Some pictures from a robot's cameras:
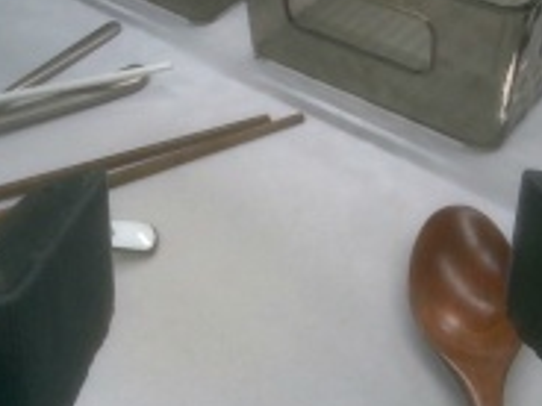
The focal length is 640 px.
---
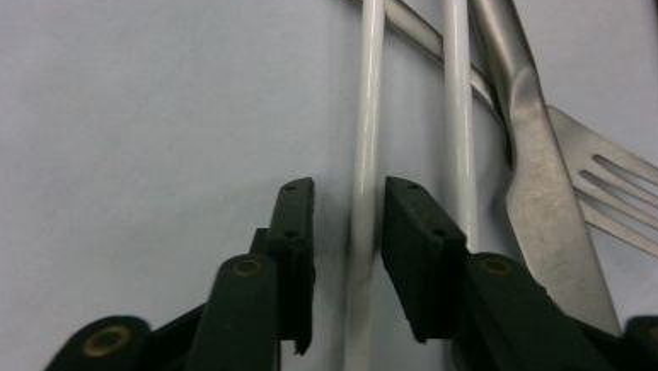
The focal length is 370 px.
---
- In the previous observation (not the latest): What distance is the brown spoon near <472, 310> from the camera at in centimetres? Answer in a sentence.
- The depth of the brown spoon near <472, 310> is 22.9 centimetres.
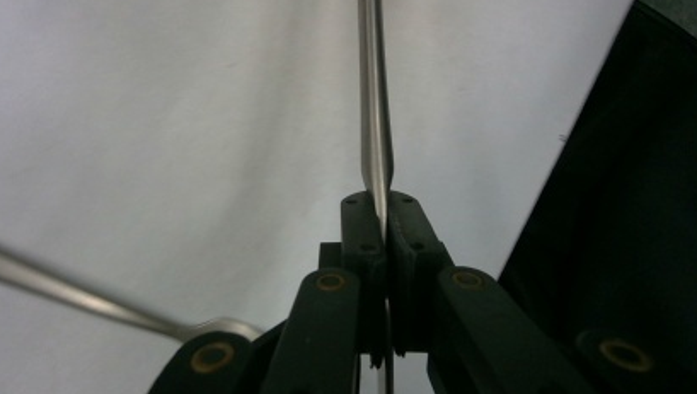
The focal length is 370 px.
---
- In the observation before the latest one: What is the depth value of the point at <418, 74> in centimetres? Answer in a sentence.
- The distance between the lens and the point at <418, 74> is 10.8 centimetres.
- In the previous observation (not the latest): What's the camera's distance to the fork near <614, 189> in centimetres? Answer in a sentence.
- From the lens, the fork near <614, 189> is about 11.5 centimetres away.
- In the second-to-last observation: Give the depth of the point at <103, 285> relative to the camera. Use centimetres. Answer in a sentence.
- The camera is separated from the point at <103, 285> by 10.8 centimetres.
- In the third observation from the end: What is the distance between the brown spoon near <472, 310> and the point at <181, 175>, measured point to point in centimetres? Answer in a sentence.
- Measured point to point, the brown spoon near <472, 310> and the point at <181, 175> are 14.7 centimetres apart.
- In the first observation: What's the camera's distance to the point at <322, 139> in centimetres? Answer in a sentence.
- The point at <322, 139> appears at a camera distance of 31.4 centimetres.
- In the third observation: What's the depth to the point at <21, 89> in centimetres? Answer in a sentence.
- The scene depth at the point at <21, 89> is 13.4 centimetres.
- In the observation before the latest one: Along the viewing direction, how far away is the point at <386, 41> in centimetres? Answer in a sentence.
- The scene depth at the point at <386, 41> is 10.6 centimetres.
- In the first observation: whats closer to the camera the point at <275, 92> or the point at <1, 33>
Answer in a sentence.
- Looking at the point at <275, 92> and the point at <1, 33>, what sits nearer the lens is the point at <275, 92>.
